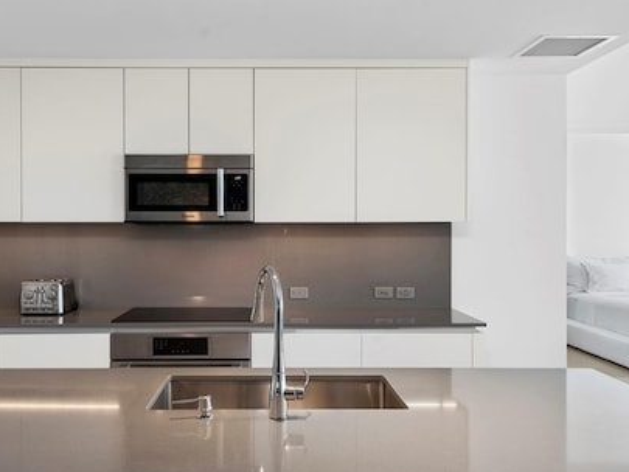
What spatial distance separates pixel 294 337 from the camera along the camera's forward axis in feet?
11.7

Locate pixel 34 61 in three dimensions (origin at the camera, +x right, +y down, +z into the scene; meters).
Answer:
(-1.47, -0.92, 3.78)

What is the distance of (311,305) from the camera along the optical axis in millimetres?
4203

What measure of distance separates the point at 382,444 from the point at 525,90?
3.24 meters

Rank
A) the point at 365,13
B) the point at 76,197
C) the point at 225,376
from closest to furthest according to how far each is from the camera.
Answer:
the point at 225,376
the point at 365,13
the point at 76,197

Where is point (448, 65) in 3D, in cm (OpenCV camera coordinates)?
(71, -90, 396)

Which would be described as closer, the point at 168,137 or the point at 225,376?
the point at 225,376

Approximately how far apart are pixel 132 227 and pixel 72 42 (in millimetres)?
1130

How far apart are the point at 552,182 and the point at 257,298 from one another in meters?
2.79

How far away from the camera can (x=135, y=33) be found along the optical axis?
333cm

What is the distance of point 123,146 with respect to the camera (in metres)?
3.83

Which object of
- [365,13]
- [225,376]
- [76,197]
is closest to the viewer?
[225,376]

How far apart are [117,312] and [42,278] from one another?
518 millimetres

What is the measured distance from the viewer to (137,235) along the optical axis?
13.7 feet

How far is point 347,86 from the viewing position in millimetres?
3915

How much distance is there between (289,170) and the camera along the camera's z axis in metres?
3.89

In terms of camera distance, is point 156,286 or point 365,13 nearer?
point 365,13

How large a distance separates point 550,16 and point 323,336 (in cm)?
175

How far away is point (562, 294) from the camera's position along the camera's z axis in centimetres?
434

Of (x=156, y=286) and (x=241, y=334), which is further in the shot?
(x=156, y=286)

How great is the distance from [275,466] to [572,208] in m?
8.44

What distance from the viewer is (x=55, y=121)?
3.80 m

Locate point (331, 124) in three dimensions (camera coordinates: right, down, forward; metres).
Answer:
(0.09, -0.59, 3.90)
